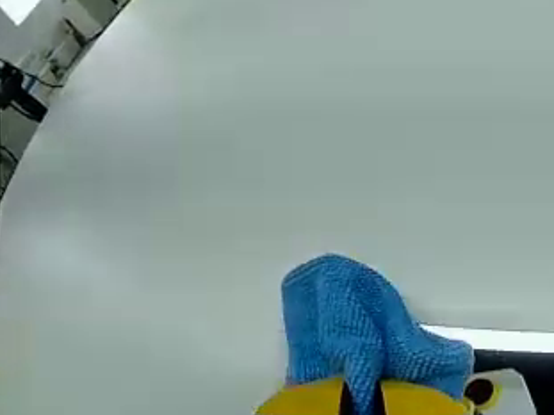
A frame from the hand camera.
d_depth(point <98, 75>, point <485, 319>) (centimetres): 36.8
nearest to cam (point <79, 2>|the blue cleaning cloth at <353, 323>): blue cleaning cloth at <353, 323>
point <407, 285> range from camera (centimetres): 14.5
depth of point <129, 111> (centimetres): 35.5
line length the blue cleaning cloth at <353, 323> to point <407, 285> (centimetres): 4.7
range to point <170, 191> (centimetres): 25.2
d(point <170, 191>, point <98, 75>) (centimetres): 35.8
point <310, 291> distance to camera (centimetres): 12.5
